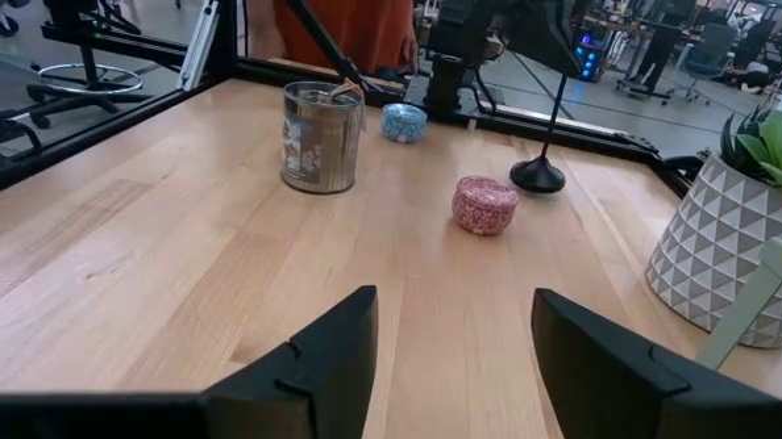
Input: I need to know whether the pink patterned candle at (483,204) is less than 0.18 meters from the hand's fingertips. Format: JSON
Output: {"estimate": false}
